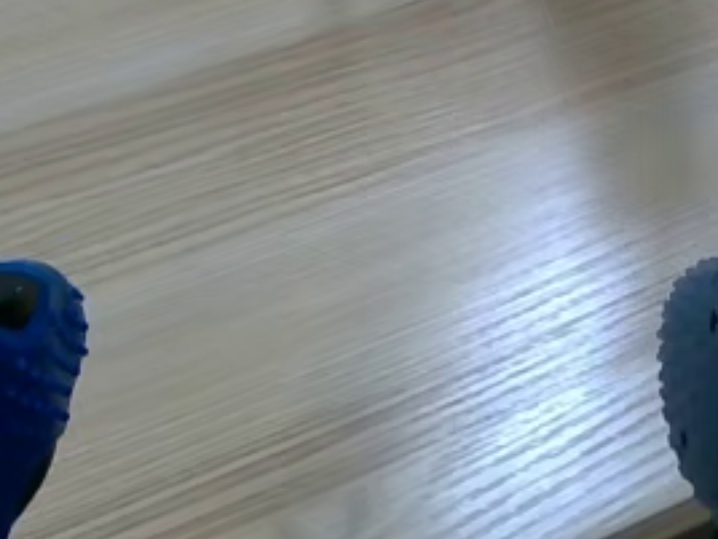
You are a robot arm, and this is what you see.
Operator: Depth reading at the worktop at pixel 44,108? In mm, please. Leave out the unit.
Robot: 344
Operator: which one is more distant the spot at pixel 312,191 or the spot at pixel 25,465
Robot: spot at pixel 312,191
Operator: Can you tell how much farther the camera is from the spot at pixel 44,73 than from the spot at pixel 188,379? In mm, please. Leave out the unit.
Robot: 90
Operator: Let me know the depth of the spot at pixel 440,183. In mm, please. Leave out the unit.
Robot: 311
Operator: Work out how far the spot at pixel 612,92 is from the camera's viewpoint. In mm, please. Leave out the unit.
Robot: 333
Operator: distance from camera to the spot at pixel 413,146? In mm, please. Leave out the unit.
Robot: 322
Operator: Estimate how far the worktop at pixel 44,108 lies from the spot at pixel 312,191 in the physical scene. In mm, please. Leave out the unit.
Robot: 101
